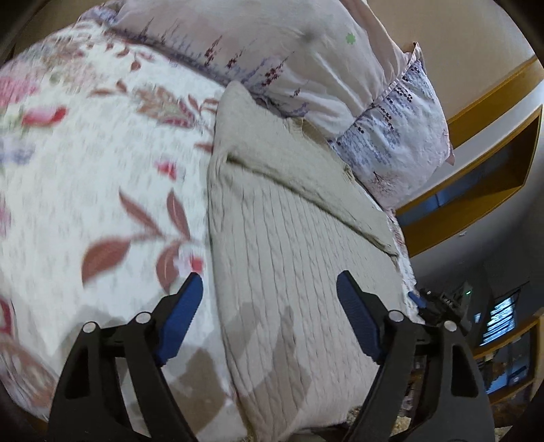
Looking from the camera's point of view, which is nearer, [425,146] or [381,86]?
[381,86]

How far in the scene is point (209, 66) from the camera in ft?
0.808

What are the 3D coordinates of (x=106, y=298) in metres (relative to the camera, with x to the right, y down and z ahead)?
(-0.085, 0.039, 0.078)

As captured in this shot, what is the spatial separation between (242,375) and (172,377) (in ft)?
0.142

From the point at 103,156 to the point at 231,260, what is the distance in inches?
4.73

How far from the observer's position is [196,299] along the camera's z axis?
95 mm

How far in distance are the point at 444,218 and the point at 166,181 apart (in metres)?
1.991

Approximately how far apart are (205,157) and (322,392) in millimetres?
234

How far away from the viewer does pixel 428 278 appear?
201.5 cm

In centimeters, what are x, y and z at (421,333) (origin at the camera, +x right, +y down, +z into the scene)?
(6.2, 4.5, 6.0)

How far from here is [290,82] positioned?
0.283 meters

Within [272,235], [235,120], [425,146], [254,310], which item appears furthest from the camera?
[425,146]

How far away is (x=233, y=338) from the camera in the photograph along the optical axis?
0.371 feet

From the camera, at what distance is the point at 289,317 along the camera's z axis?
150 mm

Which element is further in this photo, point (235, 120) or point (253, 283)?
point (235, 120)

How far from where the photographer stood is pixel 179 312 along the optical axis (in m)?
0.076

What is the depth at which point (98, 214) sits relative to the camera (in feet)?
0.302
